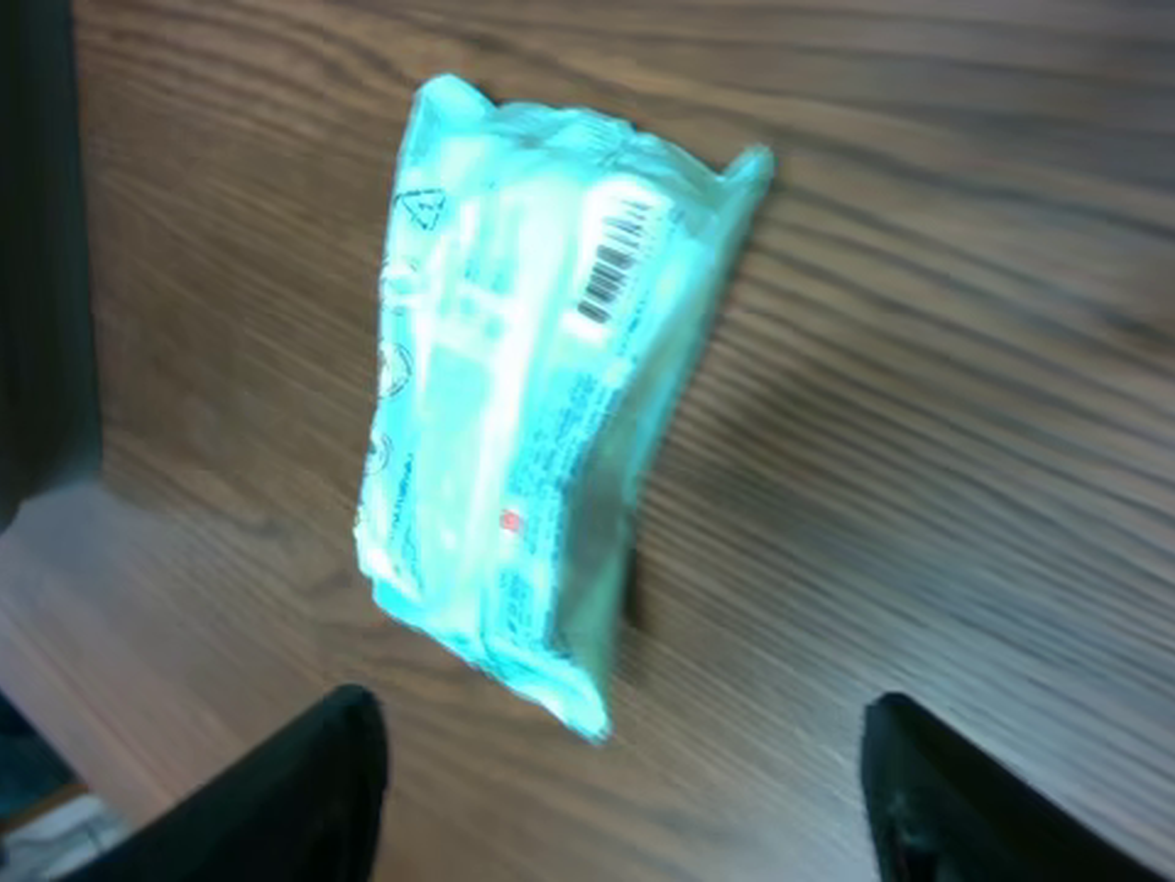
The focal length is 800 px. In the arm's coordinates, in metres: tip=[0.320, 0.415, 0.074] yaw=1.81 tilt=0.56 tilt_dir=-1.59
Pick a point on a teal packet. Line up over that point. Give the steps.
Teal packet: at (569, 229)
Spot straight below the gripper: (836, 513)
Offset right in the image ~ -0.051 m
Offset up in the image ~ 0.055 m
Image right, in the arm's axes = (cos(yaw), sin(yaw)) = (cos(1.81), sin(1.81)) = (-0.237, 0.972)
Image up, in the arm's axes = (-sin(yaw), cos(yaw)) = (-0.972, -0.237)
Move = offset right * image right + offset up * image up = -0.051 * (-0.237, 0.972) + 0.055 * (-0.972, -0.237) = (-0.041, -0.063) m
Target = tip + move = (0.320, 0.415) + (-0.041, -0.063) = (0.279, 0.352) m
Length of the move = sqrt((-0.041)**2 + (-0.063)**2) = 0.075 m
Already lined up (within 0.02 m)? 0.075 >= 0.02, so no
